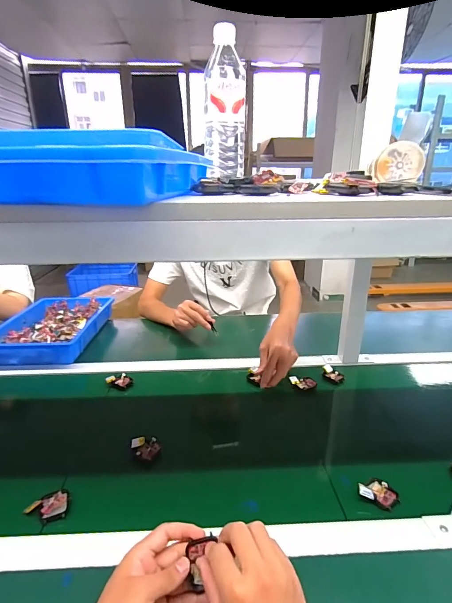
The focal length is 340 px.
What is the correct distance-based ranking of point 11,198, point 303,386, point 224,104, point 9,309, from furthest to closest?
point 9,309, point 303,386, point 224,104, point 11,198

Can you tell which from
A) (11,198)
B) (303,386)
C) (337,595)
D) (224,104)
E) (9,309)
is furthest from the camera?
(9,309)

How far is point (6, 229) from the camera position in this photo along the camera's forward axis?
32.7 centimetres

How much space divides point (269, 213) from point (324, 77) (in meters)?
2.643

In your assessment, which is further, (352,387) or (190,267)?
(190,267)

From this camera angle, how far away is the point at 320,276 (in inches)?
109.42

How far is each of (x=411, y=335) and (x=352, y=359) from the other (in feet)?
2.044

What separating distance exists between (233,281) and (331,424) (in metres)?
0.528

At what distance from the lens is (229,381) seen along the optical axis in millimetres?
1036

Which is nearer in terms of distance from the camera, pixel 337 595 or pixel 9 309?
pixel 337 595

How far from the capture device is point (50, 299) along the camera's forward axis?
1.096 metres

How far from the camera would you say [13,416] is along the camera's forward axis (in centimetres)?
119.7

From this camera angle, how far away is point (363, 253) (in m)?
0.335

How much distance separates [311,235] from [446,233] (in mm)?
131

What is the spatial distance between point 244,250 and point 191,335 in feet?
2.820

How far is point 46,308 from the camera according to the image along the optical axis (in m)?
1.072

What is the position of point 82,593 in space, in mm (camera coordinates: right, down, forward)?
(-163, 332, 388)

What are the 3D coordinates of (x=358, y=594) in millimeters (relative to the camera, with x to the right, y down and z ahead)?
(146, 324, 378)

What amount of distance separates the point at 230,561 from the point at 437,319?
3.896ft

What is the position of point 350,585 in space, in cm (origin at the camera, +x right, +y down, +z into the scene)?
(14.0, 32.0, 38.6)

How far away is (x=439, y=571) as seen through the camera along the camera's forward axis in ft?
1.295

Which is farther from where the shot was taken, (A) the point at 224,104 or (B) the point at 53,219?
(A) the point at 224,104

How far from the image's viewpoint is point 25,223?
0.324m
